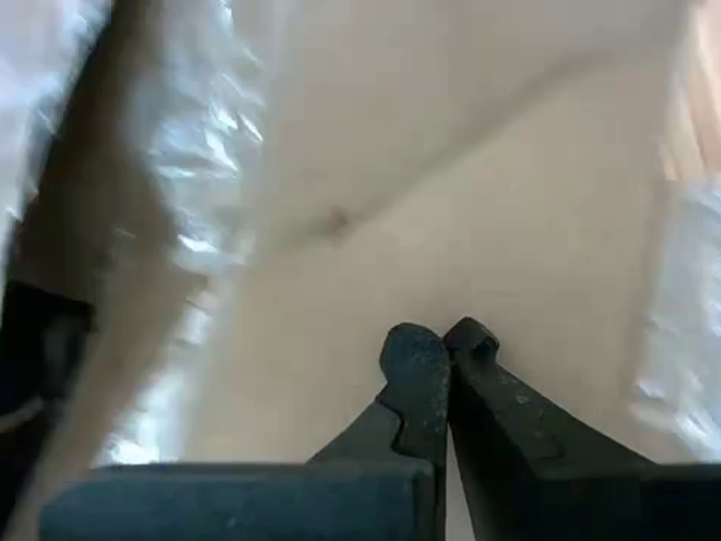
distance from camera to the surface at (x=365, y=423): 7 cm.
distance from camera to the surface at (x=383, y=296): 20 cm.
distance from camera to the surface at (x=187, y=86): 20 cm.
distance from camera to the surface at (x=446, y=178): 21 cm.
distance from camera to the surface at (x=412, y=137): 21 cm.
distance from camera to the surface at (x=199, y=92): 20 cm.
